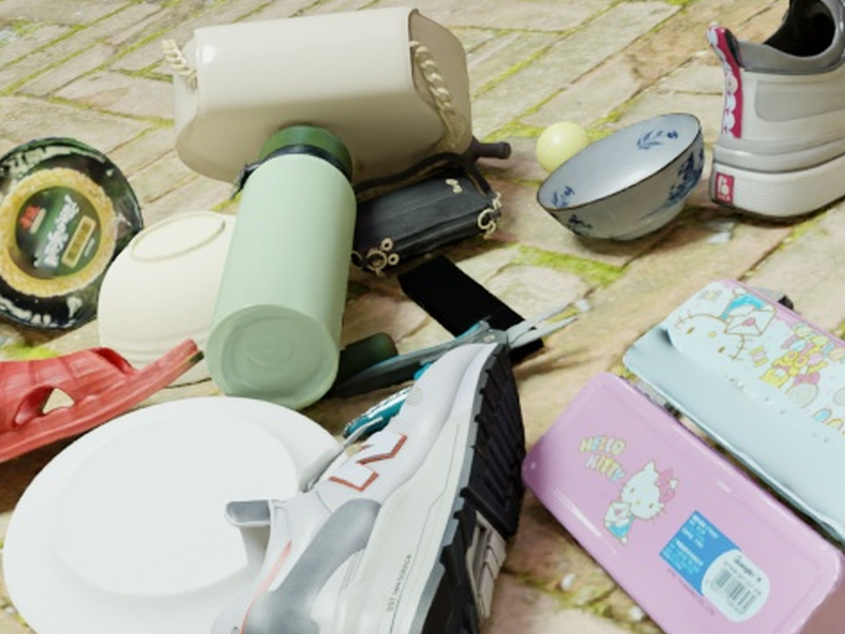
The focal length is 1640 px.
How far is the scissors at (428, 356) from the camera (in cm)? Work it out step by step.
Edges: (342, 434), (585, 301)
Real size across the view ~ 15.8 cm
Size in the image = sqrt((585 - 342)**2 + (434 - 301)**2) = 277 px
Distance = focal length * real size / size in the image = 1640 * 15.8 / 277 = 93.5 cm
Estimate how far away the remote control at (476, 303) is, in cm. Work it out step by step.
Edges: (411, 264), (528, 358)
Real size across the view ~ 9.2 cm
Size in the image = sqrt((528 - 411)**2 + (358 - 264)**2) = 150 px
Distance = focal length * real size / size in the image = 1640 * 9.2 / 150 = 100.6 cm
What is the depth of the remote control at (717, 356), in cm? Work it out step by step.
Edges: (629, 348), (802, 348)
Real size across the view ~ 9.3 cm
Size in the image = 802 - 629 = 173 px
Distance = focal length * real size / size in the image = 1640 * 9.3 / 173 = 88.2 cm
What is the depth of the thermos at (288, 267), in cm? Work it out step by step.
Edges: (321, 128), (261, 400)
Real size across the view ~ 17.1 cm
Size in the image = sqrt((321 - 261)**2 + (400 - 128)**2) = 279 px
Distance = focal length * real size / size in the image = 1640 * 17.1 / 279 = 100.5 cm
